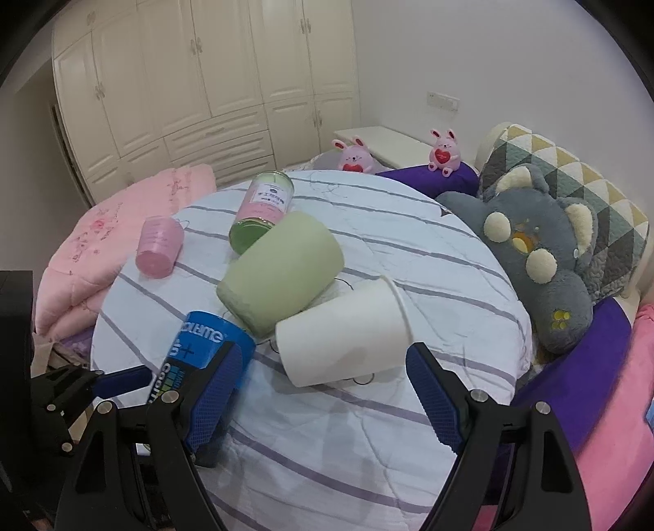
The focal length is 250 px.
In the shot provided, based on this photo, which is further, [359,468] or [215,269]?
[215,269]

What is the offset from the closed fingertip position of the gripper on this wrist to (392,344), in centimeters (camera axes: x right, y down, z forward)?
(4.3, 0.4, 2.2)

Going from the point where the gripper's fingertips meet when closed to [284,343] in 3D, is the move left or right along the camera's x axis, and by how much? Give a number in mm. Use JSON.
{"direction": "left", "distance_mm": 26}

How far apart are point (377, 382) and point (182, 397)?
15.0 centimetres

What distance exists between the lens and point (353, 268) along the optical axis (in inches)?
10.66

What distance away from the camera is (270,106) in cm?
151.4

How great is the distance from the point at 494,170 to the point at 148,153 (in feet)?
6.850

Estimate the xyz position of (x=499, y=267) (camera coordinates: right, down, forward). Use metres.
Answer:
(0.219, -0.016, 0.258)

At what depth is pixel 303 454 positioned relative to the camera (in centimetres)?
14.7

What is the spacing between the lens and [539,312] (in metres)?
0.468

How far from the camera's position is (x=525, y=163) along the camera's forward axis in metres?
0.539

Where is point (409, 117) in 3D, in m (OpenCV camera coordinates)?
(0.543, -1.016, 1.273)

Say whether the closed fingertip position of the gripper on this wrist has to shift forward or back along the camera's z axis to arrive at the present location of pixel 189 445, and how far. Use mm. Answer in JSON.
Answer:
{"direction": "back", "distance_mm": 72}

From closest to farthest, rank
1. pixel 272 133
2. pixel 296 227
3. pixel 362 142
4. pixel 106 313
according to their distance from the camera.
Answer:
pixel 296 227
pixel 106 313
pixel 362 142
pixel 272 133

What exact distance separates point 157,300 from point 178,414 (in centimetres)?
25.7

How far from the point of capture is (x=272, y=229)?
0.737 ft

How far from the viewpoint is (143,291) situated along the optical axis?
279 millimetres

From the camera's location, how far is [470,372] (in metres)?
0.175

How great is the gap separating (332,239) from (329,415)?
14.4 cm

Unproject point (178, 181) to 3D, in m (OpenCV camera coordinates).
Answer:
(-0.742, -0.507, 1.071)

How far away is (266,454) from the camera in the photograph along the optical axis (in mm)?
148

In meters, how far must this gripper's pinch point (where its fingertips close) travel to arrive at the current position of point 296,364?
0.039

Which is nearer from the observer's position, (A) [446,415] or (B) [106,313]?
(A) [446,415]

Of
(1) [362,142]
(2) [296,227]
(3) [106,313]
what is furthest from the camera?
(1) [362,142]

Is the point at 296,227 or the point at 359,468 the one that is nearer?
the point at 359,468

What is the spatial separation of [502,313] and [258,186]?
0.322 meters

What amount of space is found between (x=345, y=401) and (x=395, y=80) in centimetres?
177.0
